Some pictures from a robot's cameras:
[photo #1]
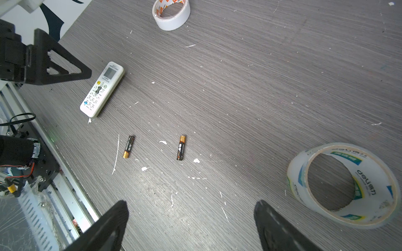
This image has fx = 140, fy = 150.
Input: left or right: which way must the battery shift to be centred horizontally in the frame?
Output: right
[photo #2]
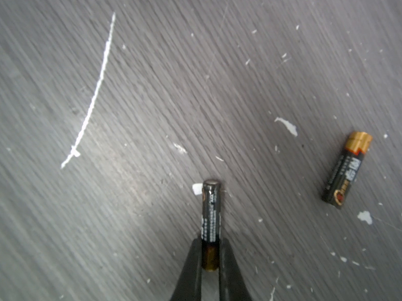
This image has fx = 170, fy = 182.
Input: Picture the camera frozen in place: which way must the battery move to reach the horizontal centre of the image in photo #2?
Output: left
